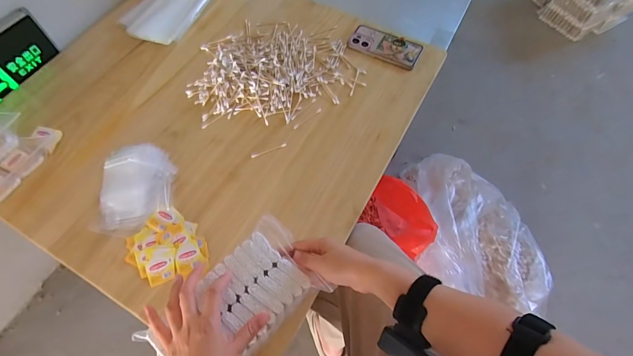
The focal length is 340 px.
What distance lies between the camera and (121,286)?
0.54m

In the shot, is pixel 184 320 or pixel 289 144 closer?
pixel 184 320

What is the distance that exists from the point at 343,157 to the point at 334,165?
25 millimetres

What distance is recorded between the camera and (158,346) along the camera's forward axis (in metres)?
0.44

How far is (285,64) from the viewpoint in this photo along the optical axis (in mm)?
735

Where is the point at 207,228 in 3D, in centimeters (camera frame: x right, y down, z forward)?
(-19.0, 8.8, 58.6)

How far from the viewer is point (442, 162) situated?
110.3 centimetres

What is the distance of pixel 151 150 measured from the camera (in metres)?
0.64

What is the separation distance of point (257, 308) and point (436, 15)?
0.94 metres

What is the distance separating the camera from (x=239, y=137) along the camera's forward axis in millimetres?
670

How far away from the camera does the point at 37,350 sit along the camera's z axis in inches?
36.95

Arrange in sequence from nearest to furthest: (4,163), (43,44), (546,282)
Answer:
(4,163), (43,44), (546,282)

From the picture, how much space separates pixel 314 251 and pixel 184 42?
587 mm

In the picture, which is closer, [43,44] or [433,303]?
[433,303]

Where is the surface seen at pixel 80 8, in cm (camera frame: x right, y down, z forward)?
(-54.2, -39.0, 77.8)

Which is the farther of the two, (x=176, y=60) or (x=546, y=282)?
(x=546, y=282)

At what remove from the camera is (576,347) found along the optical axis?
0.28 meters

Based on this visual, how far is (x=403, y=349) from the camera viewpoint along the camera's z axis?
0.39 meters

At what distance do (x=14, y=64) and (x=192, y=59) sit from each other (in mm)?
352

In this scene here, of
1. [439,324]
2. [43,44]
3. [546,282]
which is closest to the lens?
[439,324]

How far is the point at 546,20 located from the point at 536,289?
1.27 m

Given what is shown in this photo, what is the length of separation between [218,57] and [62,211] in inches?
16.25

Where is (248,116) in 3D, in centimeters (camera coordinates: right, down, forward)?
(-13.8, -12.4, 68.7)
